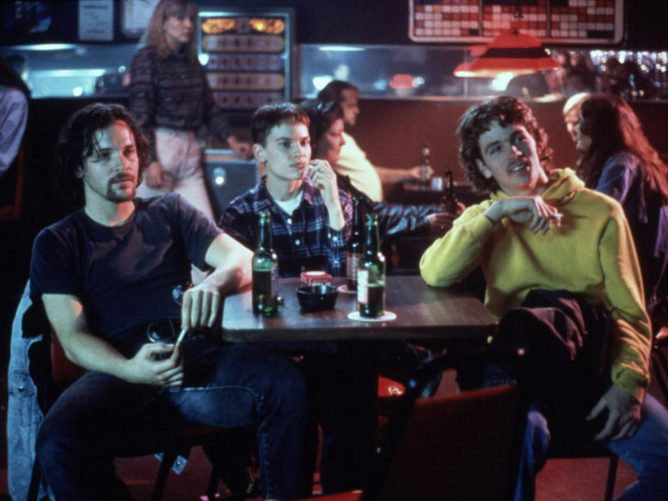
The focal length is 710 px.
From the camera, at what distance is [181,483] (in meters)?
2.68

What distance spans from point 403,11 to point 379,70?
0.54 meters

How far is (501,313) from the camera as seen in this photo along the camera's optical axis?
7.06 feet

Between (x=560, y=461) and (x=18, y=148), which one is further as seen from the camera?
(x=18, y=148)

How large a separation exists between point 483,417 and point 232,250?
121cm

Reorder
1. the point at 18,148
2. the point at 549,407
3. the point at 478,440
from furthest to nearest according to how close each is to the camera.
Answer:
the point at 18,148 → the point at 549,407 → the point at 478,440

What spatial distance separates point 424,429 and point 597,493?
5.49 ft

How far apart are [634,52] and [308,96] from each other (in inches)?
113

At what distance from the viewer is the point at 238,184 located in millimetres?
5334

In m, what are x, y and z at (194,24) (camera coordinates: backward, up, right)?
(-5.32, 1.70, -1.05)

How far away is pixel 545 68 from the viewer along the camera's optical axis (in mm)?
4218

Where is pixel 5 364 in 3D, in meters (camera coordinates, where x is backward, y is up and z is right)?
(-4.14, -0.67, -1.93)

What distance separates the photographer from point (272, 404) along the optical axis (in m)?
1.88

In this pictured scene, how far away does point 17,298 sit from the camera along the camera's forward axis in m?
4.77

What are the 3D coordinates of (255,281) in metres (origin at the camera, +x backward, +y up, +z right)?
(-1.89, -0.08, -0.21)

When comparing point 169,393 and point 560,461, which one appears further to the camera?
point 560,461

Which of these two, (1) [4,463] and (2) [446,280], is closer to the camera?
(2) [446,280]

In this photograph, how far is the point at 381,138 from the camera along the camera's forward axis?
6.39 metres

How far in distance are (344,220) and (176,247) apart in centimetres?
65

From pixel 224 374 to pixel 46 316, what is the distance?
1.79ft

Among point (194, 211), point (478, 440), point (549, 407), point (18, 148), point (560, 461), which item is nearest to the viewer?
point (478, 440)

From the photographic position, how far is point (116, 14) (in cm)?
584

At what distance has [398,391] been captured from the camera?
2.31 m
